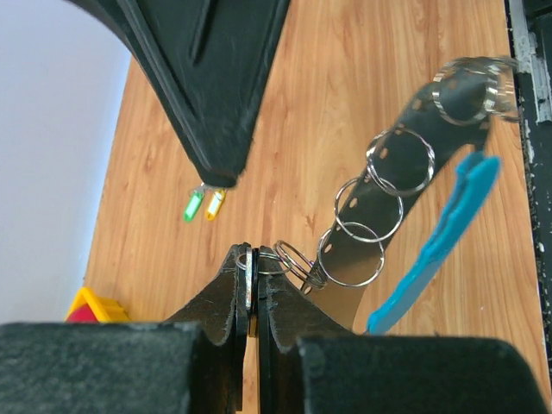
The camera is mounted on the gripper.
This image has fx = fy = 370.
**Is it more than 100 centimetres from the camera to the point at (x=72, y=155)? Yes or no?**
No.

**Is it more than 20 centimetres from the camera to the point at (x=303, y=138)? Yes or no?**
Yes.

**Is it more than 20 centimetres from the camera to the point at (x=498, y=144)? Yes or no?**
Yes.

